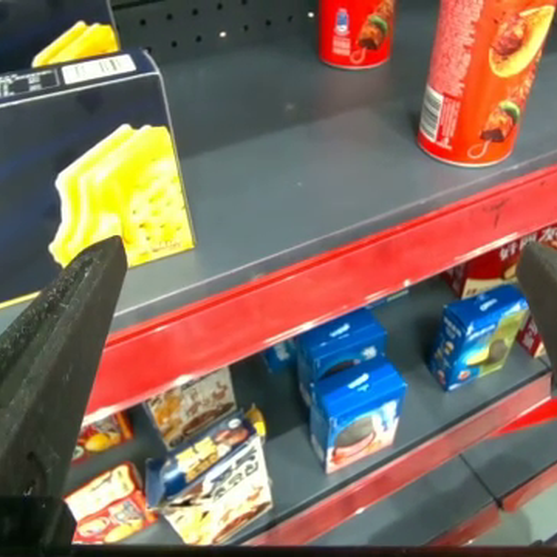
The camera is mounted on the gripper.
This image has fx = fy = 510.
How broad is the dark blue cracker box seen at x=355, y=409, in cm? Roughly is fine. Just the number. 12
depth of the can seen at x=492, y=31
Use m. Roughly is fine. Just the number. 0.28
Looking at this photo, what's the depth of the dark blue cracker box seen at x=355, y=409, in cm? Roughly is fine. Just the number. 52
